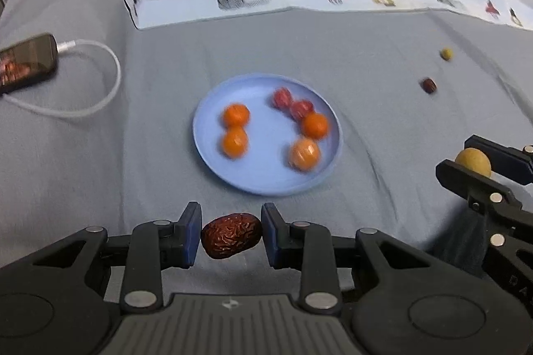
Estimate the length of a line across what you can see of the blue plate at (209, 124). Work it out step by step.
Actual span ≈ 19.6 cm
Edges: (194, 115), (339, 154)
Apparent span = √((339 - 194)² + (154 - 115)²) = 150 px
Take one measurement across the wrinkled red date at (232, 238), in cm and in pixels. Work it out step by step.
Actual span ≈ 1.9 cm
Edges: (223, 215), (239, 253)
Apparent span = √((239 - 223)² + (253 - 215)²) = 41 px
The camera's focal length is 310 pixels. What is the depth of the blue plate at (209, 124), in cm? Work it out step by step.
Depth = focal length · actual span / apparent span = 310 · 19.6 / 150 = 40.5 cm
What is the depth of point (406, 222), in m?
0.333
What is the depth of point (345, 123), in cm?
42.6
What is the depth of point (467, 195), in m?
0.135
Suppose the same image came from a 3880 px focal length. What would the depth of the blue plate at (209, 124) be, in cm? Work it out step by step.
Depth = focal length · actual span / apparent span = 3880 · 19.6 / 150 = 507.0 cm
